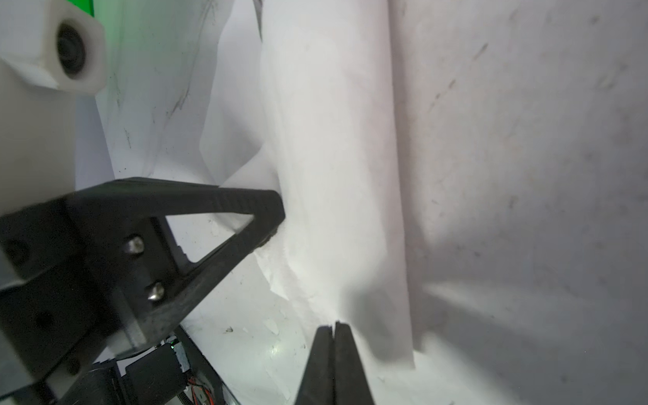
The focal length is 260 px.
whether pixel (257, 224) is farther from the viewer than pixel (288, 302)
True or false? false
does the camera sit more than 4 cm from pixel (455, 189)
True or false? true
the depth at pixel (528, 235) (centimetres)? Close to 6.7 cm.
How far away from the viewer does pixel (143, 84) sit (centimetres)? 25.5 cm.
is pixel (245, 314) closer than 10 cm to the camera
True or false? false
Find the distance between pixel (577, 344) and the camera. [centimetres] The depth is 6.6 cm.
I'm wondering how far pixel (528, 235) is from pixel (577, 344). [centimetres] I'd say 2.8 cm.
